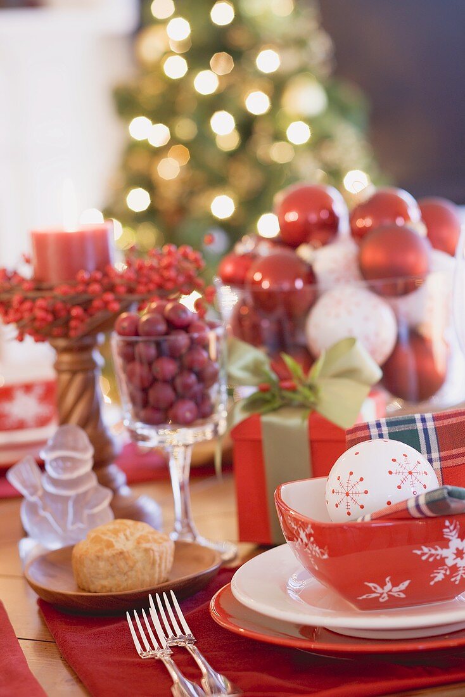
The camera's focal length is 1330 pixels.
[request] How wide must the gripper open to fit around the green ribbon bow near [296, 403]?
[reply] 11.3 centimeters
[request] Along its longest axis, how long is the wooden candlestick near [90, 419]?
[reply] 16.8 centimeters
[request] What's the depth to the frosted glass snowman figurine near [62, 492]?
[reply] 107.5 centimeters
